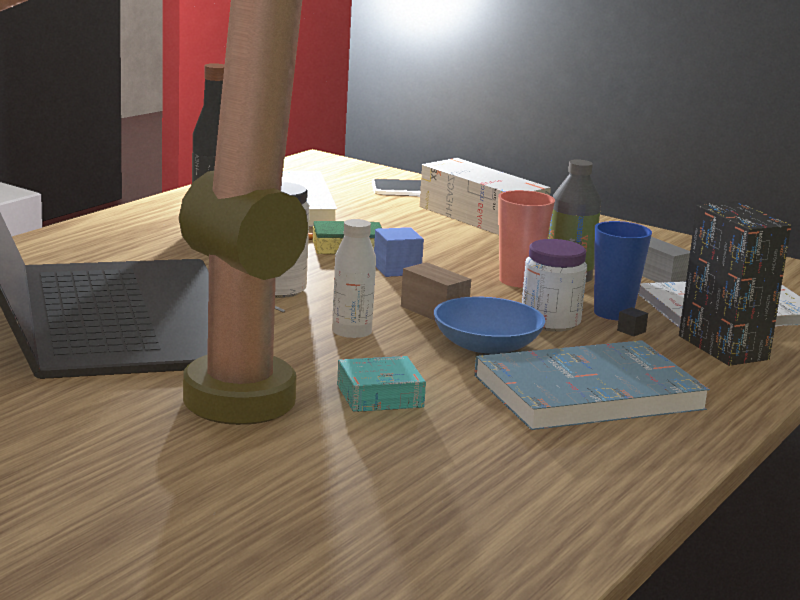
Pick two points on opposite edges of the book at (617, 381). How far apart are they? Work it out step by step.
Physical size ~ 21.3 cm
Opposite edges: (494, 393), (690, 375)
Size in the image = sqrt((690 - 494)**2 + (393 - 375)**2) = 197 px
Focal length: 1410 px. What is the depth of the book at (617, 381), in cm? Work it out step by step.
Distance from the camera = focal length * physical size / size in the image = 1410 * 21.3 / 197 = 152.5 cm
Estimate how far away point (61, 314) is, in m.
1.592
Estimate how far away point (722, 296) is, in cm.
159.6
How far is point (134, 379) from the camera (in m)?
1.467
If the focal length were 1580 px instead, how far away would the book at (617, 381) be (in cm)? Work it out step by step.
Distance from the camera = focal length * physical size / size in the image = 1580 * 21.3 / 197 = 170.8 cm
